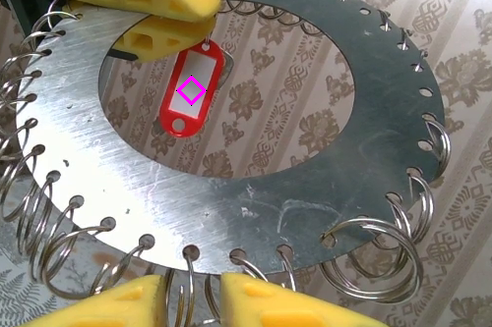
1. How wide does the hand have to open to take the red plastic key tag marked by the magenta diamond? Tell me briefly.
Approximately 2.2 centimetres.
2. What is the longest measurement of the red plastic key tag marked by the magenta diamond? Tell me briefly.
I'd put the red plastic key tag marked by the magenta diamond at 4.8 centimetres.
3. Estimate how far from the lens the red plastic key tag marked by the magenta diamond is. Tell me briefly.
It's about 17.5 centimetres away.
